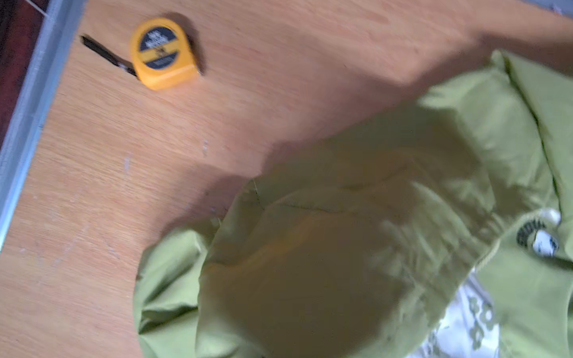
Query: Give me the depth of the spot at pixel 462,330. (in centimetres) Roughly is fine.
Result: 22
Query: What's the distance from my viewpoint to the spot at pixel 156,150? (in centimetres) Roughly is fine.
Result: 29
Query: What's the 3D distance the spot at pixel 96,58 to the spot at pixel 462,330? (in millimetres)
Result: 440
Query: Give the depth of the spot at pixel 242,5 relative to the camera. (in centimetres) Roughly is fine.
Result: 30
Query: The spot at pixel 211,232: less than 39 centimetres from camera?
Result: Yes
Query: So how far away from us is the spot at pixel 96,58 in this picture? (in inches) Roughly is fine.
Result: 12
